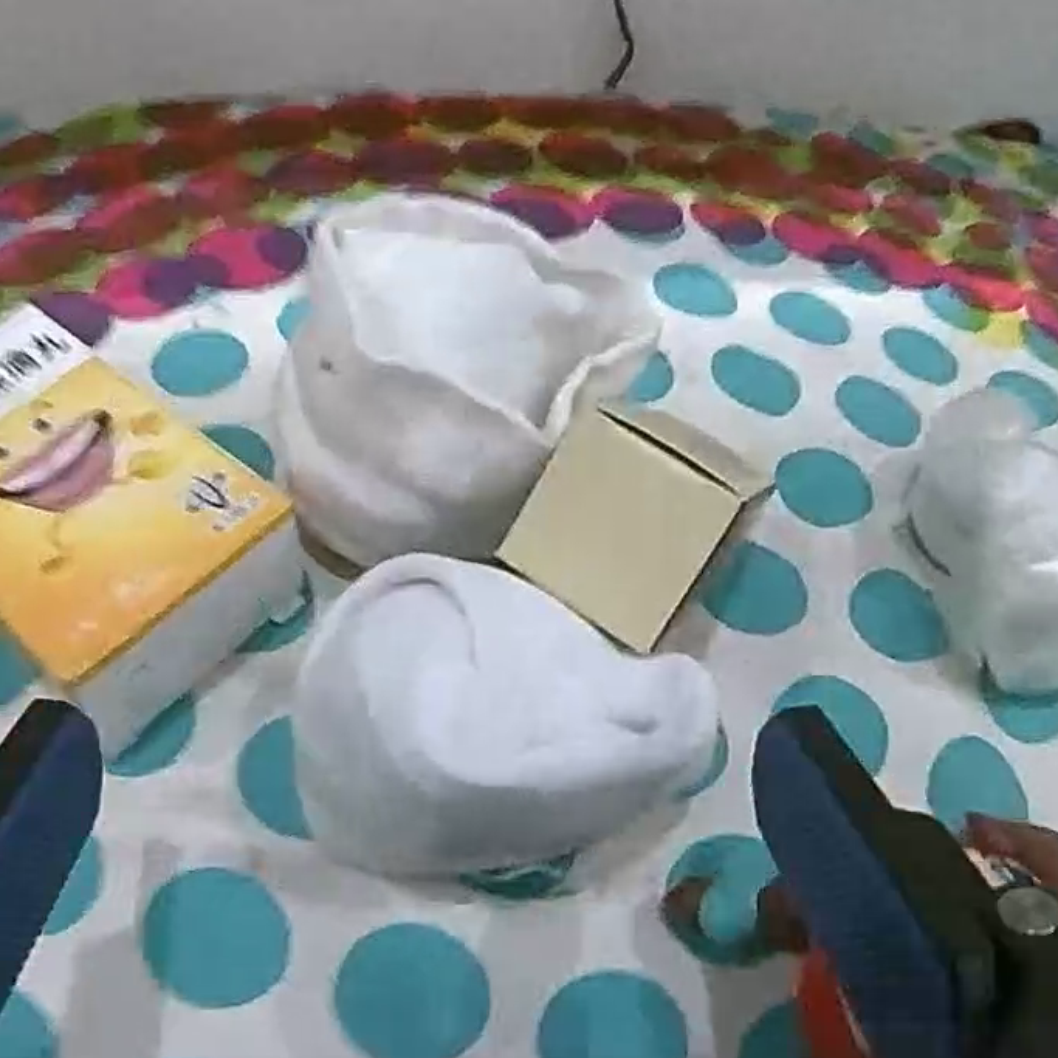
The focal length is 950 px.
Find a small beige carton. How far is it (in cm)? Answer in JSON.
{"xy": [642, 496], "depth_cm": 13.4}
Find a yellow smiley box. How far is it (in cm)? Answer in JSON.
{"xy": [126, 552], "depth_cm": 15.4}
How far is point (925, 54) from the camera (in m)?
0.33
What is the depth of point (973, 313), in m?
0.26
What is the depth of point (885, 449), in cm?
21.8
